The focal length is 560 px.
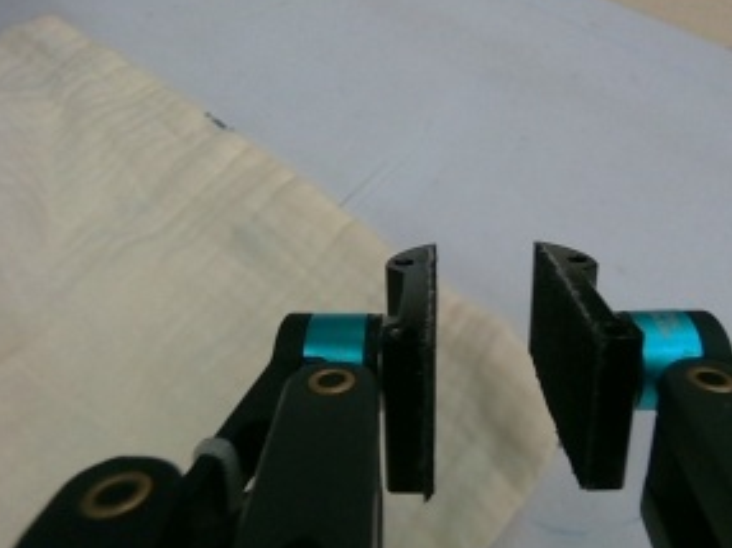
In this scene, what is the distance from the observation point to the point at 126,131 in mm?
227

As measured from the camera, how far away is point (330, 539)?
4.7cm

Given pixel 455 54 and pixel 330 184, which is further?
pixel 455 54

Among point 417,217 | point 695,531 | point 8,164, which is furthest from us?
point 8,164

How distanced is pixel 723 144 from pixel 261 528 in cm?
21.0

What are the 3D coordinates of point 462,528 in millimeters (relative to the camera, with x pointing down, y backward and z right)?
(65, -139, 25)

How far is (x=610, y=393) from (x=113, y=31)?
269 mm

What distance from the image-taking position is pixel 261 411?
0.235ft

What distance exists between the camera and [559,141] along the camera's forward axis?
199mm

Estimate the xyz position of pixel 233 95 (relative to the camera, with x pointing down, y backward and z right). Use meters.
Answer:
(-0.072, -0.231, -0.053)

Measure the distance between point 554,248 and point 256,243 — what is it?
0.114 m

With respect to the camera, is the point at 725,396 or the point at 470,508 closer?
the point at 725,396

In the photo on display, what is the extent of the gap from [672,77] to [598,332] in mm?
185

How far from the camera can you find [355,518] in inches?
1.94

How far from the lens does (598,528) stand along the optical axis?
0.440 ft

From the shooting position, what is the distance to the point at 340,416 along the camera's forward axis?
0.207ft

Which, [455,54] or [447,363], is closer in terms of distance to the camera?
[447,363]

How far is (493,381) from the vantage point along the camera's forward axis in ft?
0.515

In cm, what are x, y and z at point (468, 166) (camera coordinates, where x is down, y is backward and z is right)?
(-3.9, -19.8, 3.7)

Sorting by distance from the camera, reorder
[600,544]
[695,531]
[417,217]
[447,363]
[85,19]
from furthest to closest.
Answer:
[85,19] → [417,217] → [447,363] → [600,544] → [695,531]

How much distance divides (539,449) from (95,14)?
270mm

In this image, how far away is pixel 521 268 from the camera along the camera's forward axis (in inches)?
6.86

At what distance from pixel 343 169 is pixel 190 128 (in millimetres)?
66
